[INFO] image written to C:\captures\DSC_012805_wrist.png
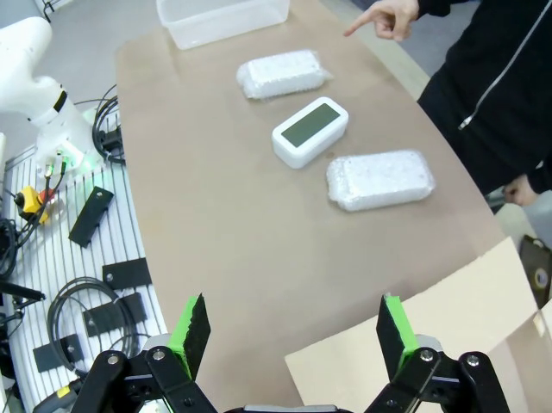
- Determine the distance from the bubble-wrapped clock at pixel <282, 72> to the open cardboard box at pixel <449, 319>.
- About 50.4 centimeters.
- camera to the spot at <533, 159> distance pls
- I'd estimate 51.5 centimeters.
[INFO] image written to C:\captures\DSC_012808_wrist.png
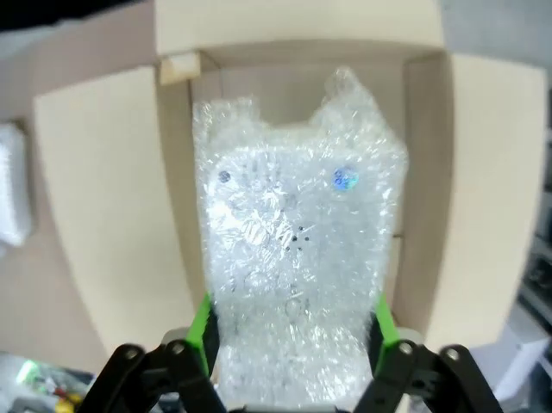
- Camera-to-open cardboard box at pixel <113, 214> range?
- Approximately 25.2 centimeters.
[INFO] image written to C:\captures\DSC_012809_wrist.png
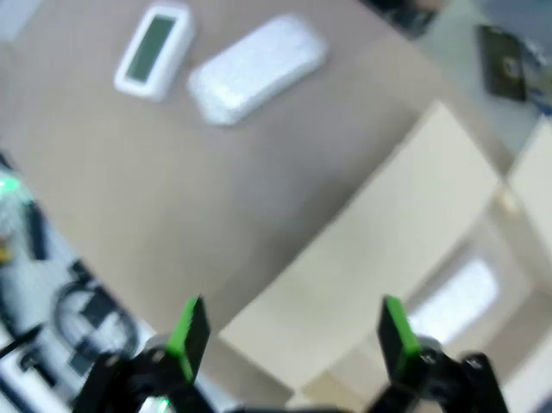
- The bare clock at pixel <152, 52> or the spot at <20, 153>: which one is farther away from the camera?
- My answer is the spot at <20, 153>.
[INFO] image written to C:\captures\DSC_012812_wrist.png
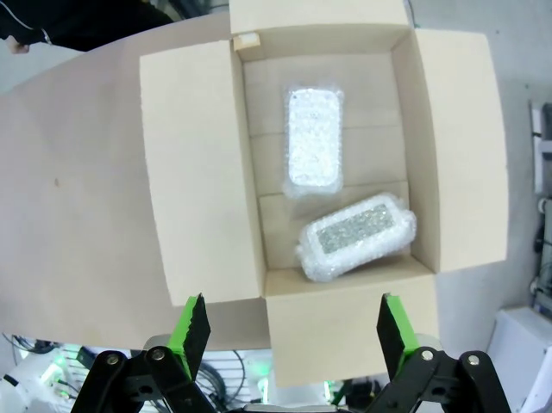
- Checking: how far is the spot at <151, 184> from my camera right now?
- It's 37.3 centimeters away.
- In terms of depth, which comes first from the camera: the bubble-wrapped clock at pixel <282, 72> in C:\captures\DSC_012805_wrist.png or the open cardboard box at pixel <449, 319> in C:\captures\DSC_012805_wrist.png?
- That's the open cardboard box.
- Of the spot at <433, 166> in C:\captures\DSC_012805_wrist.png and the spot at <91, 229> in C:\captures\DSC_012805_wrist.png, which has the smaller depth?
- The spot at <433, 166> in C:\captures\DSC_012805_wrist.png is closer.
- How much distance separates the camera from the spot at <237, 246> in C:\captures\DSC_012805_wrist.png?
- The spot at <237, 246> in C:\captures\DSC_012805_wrist.png sits about 48.5 centimeters away.
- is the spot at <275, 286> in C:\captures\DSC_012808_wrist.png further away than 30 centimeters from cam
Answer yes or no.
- no
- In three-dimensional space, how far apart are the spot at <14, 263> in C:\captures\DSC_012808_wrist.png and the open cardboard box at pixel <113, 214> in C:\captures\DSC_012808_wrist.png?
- My estimate is 36.3 centimeters.
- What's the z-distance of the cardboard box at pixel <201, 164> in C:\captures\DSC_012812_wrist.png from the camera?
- It's 37.6 centimeters away.
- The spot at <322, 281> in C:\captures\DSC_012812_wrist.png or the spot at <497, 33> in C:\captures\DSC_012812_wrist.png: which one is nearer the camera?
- That's the spot at <322, 281> in C:\captures\DSC_012812_wrist.png.
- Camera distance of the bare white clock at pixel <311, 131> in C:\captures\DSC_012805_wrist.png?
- Roughly 51.0 centimeters.
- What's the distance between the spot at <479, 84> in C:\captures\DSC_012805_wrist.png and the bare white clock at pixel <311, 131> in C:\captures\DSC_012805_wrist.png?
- About 38.0 centimeters, straight-line.
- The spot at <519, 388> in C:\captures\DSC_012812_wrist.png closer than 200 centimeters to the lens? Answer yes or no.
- yes
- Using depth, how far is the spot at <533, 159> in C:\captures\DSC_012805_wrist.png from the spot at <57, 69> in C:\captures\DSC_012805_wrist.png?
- Around 319.3 centimeters, point to point.
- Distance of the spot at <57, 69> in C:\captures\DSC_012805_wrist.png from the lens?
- Its depth is about 208.5 centimeters.
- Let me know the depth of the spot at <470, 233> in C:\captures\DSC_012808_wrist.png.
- It's about 27.2 centimeters away.
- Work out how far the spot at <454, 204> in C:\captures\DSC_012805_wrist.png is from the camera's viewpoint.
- It's 49.9 centimeters away.
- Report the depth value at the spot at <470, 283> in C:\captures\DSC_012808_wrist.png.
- Somewhere near 29.3 centimeters.
